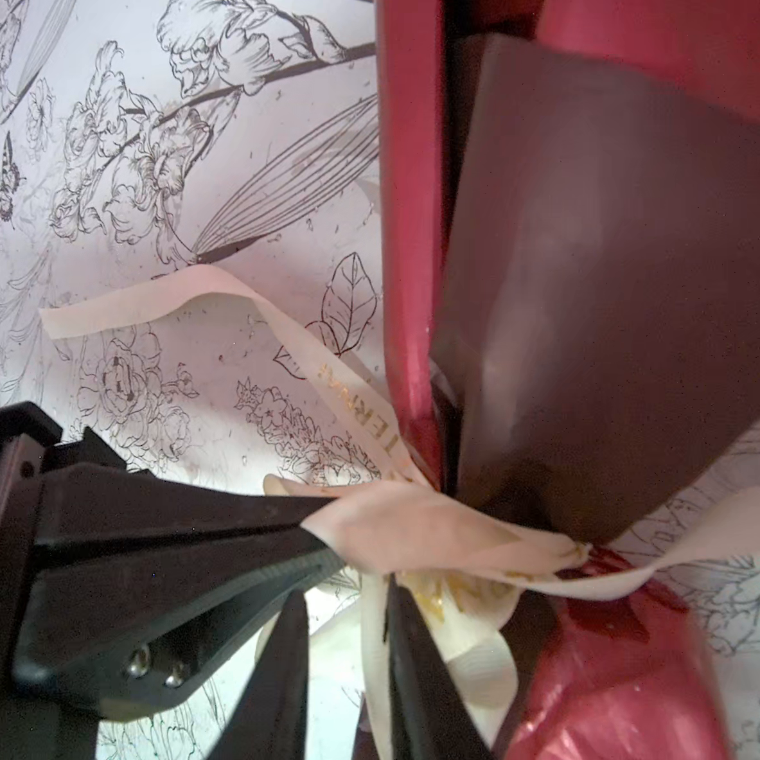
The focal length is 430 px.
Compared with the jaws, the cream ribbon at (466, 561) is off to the right.
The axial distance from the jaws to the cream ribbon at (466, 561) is 0.006 m.
